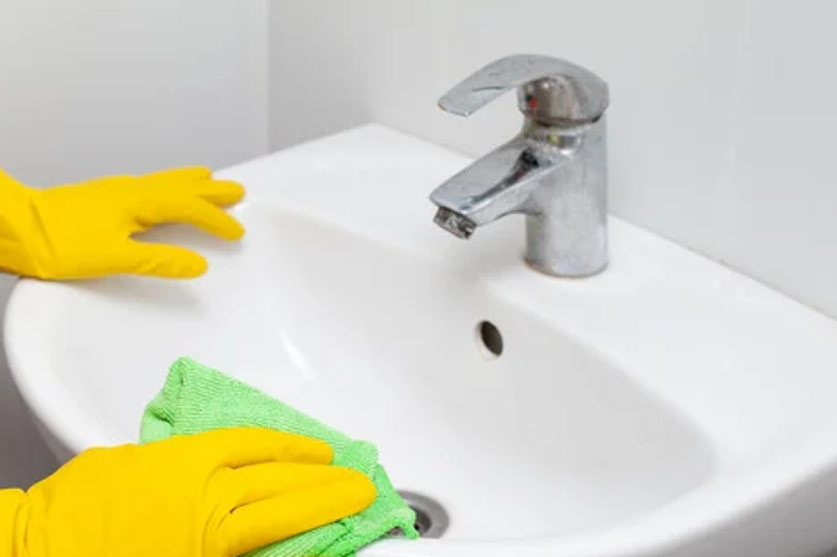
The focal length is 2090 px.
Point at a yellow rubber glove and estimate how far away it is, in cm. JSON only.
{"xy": [106, 541], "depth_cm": 109.2}
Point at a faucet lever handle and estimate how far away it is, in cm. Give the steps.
Position in the image: (534, 90)
Edges: (440, 97), (607, 94)
Size in the image = sqrt((607 - 440)^2 + (97 - 94)^2) = 167 px
Actual size ≈ 10.0 cm
Depth = focal length * actual size / size in the image = 2090 * 10.0 / 167 = 125.1 cm
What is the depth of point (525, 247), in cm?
136.4
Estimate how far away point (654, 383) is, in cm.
123.1
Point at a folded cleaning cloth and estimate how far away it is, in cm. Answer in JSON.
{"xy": [334, 541], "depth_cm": 107.7}
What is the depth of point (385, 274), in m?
1.404
